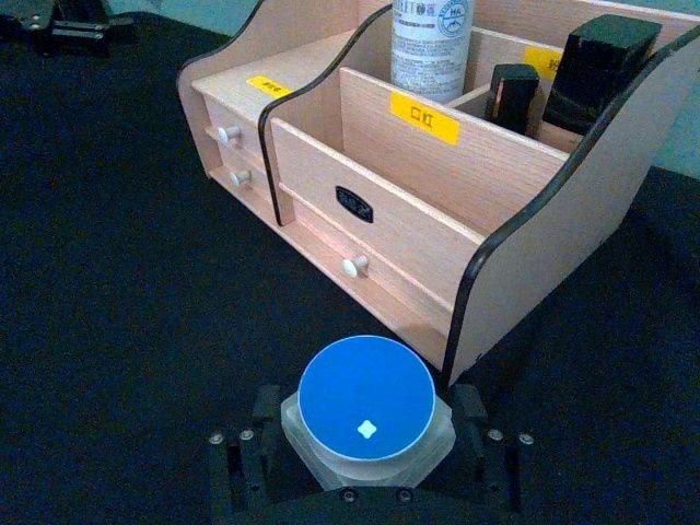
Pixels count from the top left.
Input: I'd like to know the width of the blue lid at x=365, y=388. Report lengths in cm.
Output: 5.2 cm
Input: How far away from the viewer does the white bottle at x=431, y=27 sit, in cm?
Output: 22.5 cm
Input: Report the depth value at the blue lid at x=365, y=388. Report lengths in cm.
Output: 16.7 cm
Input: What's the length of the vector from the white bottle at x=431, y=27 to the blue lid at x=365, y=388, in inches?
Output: 7.3 in
